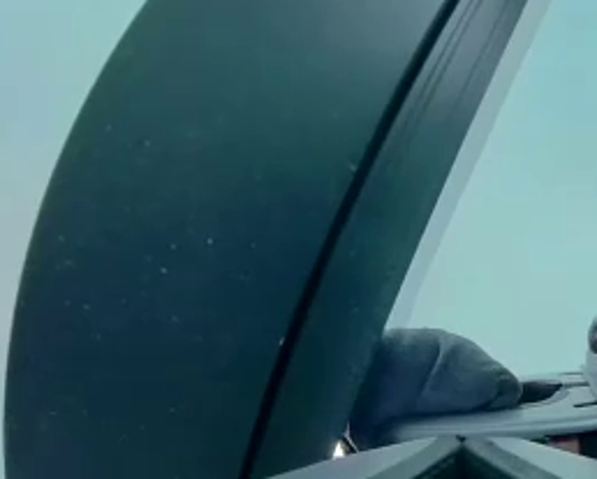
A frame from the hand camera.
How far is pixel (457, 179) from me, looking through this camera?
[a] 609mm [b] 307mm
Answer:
[b] 307mm
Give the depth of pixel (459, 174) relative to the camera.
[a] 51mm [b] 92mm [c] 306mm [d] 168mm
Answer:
[c] 306mm
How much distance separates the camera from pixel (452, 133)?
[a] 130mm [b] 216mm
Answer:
[a] 130mm
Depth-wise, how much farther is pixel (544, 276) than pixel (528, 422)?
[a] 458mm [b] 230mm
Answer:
[b] 230mm
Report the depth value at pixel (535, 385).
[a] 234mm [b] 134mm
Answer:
[b] 134mm
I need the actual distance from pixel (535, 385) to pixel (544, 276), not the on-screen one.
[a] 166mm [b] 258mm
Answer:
[b] 258mm
